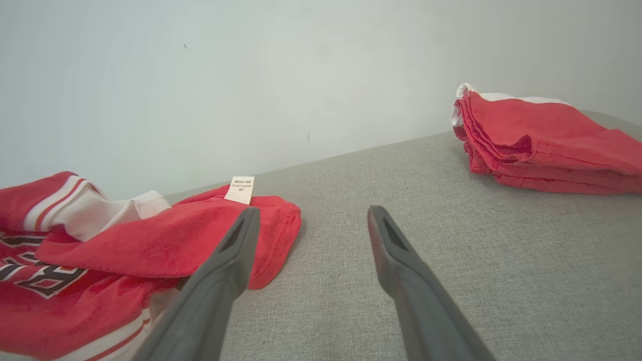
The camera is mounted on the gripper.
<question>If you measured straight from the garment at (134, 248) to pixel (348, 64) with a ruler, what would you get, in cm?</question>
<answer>It's about 48.9cm.</answer>
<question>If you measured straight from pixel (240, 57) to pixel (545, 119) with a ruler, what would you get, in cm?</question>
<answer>It's about 52.1cm.</answer>
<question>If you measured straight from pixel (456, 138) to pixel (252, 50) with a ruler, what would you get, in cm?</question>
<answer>It's about 41.7cm.</answer>
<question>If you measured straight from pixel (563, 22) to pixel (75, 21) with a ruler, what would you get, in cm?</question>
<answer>It's about 94.3cm.</answer>
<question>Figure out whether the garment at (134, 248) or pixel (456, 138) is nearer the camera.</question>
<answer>That's the garment at (134, 248).</answer>
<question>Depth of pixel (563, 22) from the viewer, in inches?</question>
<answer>19.0in from the camera.</answer>
